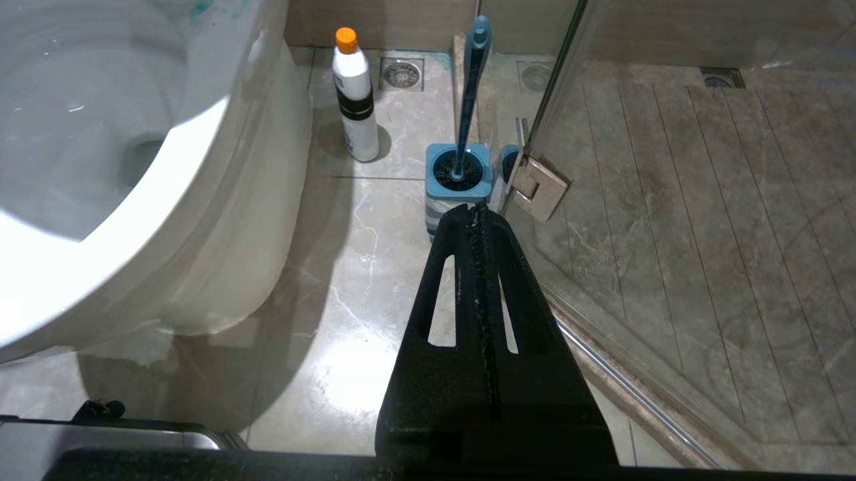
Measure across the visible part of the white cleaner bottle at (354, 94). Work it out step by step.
Physical size ≈ 5.5 cm
Endpoints: (338, 97), (371, 92)
Size in pixels = √((371 − 338)² + (97 − 92)²) = 33 px
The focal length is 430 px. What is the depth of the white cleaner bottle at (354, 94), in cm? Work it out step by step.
Distance = focal length × physical size / size in pixels = 430 × 5.5 / 33 = 71.7 cm
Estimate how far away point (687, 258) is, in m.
0.44
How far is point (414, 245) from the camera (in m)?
0.77
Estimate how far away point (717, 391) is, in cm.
58.6
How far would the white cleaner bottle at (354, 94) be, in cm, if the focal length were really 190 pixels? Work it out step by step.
Distance = focal length × physical size / size in pixels = 190 × 5.5 / 33 = 31.7 cm
